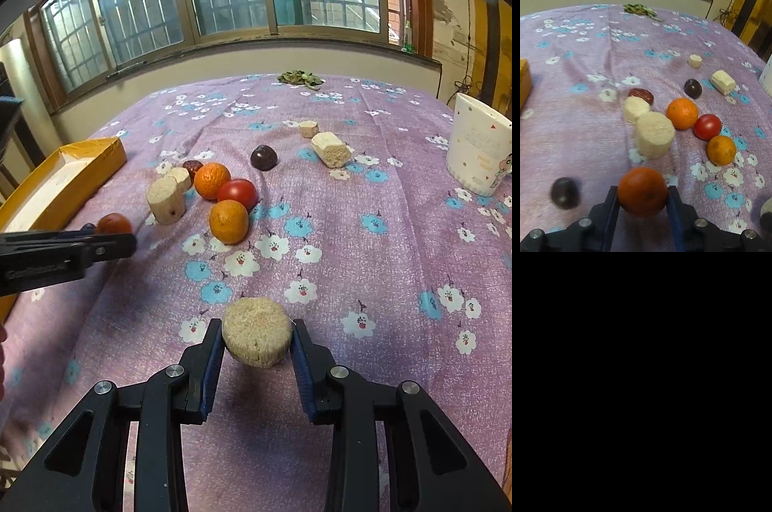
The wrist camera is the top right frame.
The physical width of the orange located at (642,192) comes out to 3.3 cm.
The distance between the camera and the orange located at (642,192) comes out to 10.1 cm.
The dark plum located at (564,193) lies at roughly 11.4 cm from the camera.
